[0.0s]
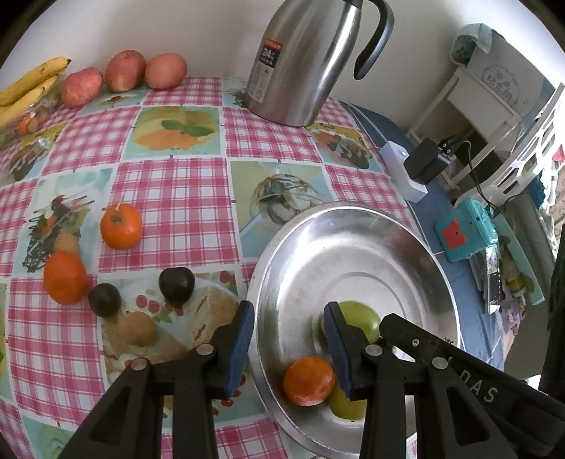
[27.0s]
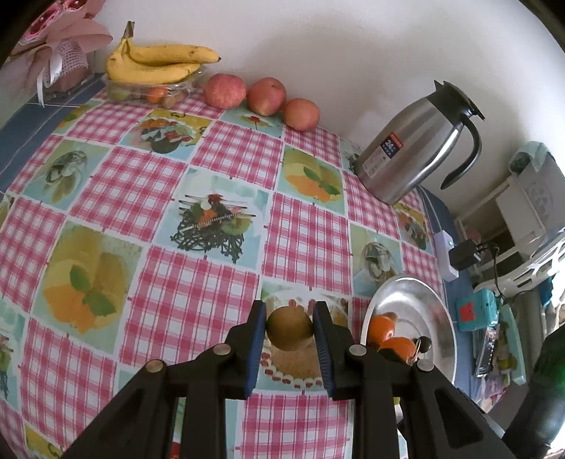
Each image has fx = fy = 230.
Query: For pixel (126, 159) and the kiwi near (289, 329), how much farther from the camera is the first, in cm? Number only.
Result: 13.7
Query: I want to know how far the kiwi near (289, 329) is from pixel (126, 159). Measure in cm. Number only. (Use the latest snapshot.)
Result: 29.3
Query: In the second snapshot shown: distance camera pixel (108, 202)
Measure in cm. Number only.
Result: 20.5
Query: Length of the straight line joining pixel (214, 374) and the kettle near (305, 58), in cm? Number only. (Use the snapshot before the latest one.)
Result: 32.0
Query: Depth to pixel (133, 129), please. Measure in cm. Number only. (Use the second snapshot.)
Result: 26.7
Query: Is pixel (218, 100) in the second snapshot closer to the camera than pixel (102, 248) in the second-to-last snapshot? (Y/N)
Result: N
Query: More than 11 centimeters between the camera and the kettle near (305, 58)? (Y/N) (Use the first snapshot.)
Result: Y
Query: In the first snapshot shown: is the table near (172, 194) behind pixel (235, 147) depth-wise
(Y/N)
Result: N
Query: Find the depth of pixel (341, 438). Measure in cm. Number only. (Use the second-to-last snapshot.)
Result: 10.8
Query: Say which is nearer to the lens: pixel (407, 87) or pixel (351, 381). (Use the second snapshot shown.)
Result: pixel (351, 381)
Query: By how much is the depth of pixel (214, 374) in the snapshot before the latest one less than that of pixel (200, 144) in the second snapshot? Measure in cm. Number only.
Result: 23.9
